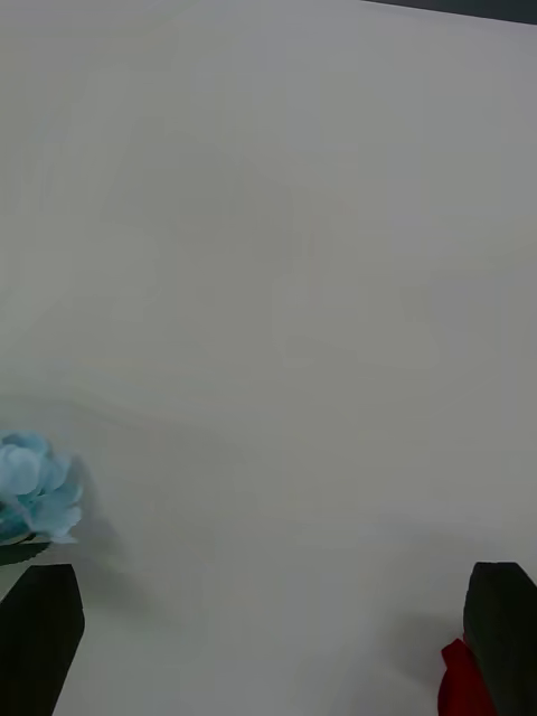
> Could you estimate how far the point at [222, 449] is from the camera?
29.0 centimetres
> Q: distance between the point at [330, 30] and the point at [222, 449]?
29.8 centimetres
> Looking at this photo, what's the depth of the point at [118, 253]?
31.8 centimetres
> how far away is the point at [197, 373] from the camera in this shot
29.8 centimetres
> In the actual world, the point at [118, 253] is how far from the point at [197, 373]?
10.8 centimetres
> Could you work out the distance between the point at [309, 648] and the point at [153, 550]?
11.5 centimetres
